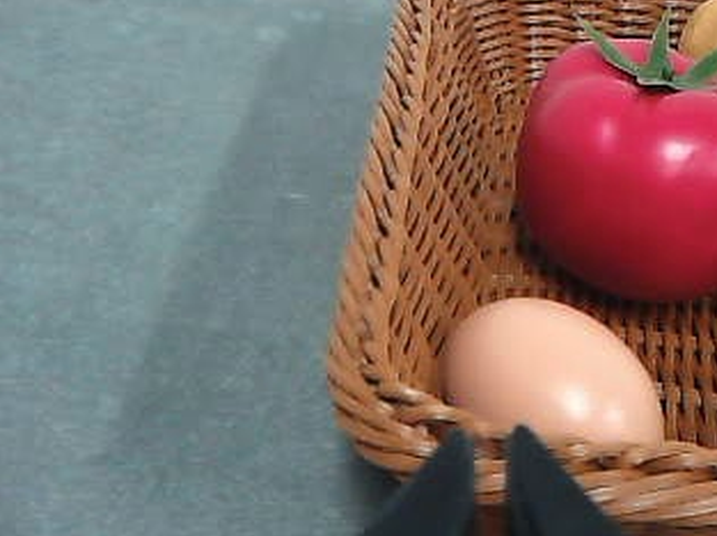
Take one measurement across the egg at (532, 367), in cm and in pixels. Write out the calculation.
Real span: about 5.1 cm
Opposite edges: (443, 356), (654, 384)
Span in pixels = sqrt((654 - 443)^2 + (384 - 356)^2) = 213 px
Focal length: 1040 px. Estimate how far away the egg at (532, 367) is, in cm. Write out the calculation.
Depth = focal length * real span / span in pixels = 1040 * 5.1 / 213 = 24.9 cm
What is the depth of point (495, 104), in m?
0.423
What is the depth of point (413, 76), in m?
0.318
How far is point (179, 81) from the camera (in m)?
0.433
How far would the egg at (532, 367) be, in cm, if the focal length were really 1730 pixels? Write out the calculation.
Depth = focal length * real span / span in pixels = 1730 * 5.1 / 213 = 41.4 cm
